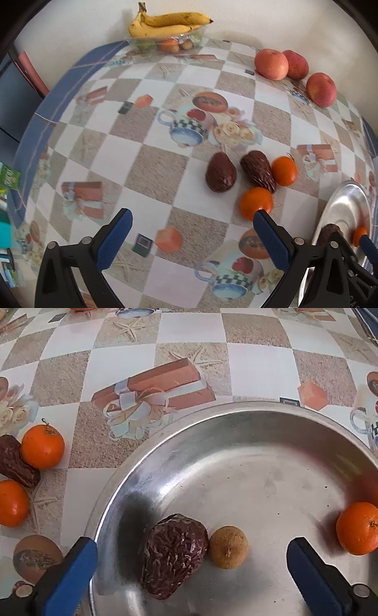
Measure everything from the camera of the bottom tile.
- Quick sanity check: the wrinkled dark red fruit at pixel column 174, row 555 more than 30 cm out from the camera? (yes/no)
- No
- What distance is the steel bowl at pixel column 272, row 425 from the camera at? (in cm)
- Roughly 15.8 cm
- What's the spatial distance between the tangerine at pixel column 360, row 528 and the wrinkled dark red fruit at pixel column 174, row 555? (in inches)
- Roughly 4.7 in
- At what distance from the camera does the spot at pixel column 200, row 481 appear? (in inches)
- Roughly 6.5 in
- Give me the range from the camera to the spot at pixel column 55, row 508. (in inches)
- Roughly 6.4 in
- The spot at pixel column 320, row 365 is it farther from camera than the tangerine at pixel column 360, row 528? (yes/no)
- Yes
